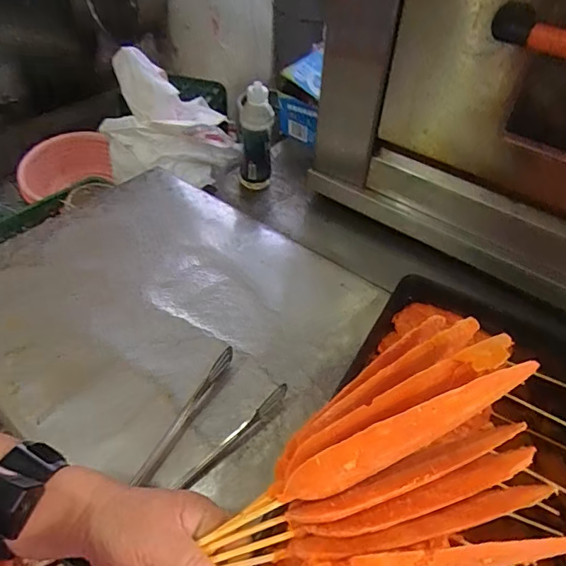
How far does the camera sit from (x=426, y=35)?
76.3cm

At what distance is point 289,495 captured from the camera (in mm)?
315

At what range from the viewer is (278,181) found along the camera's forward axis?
1.103m

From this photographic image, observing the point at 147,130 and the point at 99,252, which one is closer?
the point at 99,252

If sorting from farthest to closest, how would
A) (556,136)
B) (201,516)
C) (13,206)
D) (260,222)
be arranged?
(13,206) → (260,222) → (556,136) → (201,516)

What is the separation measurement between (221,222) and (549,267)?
0.630 metres

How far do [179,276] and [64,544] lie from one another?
1.759 ft

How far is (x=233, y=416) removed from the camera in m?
0.636

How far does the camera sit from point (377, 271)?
0.992 m

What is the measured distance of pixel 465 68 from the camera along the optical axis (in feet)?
2.476

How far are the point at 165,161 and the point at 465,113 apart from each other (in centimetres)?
68.3

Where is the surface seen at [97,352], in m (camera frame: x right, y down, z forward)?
(-0.272, 0.102, 0.692)

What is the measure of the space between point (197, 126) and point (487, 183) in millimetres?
715

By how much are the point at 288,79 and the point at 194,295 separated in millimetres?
591

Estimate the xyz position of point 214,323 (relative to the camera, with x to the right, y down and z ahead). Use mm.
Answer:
(-109, 65, 754)

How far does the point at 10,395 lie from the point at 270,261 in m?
0.458

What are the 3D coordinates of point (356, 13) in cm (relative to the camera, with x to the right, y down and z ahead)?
(12.5, -45.8, 80.0)

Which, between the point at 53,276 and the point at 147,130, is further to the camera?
the point at 147,130

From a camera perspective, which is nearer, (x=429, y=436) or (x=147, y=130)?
(x=429, y=436)

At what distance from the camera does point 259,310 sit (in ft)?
2.561

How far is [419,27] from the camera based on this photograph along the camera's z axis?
758 millimetres

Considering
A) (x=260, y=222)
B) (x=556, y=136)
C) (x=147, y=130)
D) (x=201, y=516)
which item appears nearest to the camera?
(x=201, y=516)

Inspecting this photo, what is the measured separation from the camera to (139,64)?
1132 mm
